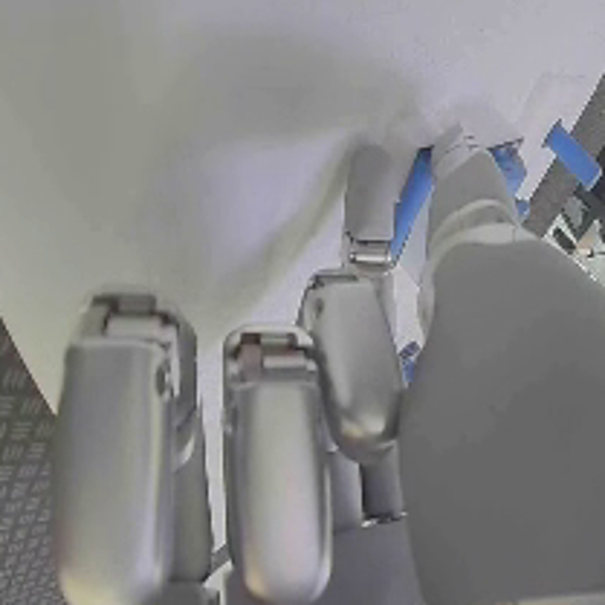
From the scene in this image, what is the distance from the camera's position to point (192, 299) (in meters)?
0.112

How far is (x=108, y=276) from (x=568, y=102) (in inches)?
10.86

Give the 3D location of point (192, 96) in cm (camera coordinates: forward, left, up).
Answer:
(7.5, 2.4, 3.2)

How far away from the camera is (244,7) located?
0.068 m

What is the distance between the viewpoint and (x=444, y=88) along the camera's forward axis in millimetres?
120

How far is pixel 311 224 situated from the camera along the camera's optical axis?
0.125m

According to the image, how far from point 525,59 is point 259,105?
0.430 feet

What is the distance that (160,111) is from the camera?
2.86 inches

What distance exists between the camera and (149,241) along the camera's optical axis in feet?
0.297

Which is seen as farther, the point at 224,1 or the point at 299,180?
the point at 299,180

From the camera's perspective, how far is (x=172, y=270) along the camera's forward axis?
0.329ft

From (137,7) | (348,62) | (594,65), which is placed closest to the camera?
(137,7)

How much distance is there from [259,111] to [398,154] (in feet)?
0.191

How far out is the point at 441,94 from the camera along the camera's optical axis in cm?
12.1

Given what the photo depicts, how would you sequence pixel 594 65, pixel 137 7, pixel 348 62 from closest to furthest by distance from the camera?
pixel 137 7 → pixel 348 62 → pixel 594 65

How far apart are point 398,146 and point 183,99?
76 millimetres

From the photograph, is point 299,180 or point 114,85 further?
point 299,180

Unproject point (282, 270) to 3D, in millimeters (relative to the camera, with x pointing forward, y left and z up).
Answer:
(130, 7, 8)

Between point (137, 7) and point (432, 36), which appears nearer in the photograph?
point (137, 7)

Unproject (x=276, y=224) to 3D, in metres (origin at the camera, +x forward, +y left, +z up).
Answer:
(0.115, 0.008, 0.018)

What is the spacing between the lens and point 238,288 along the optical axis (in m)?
0.122

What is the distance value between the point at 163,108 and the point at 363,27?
50mm
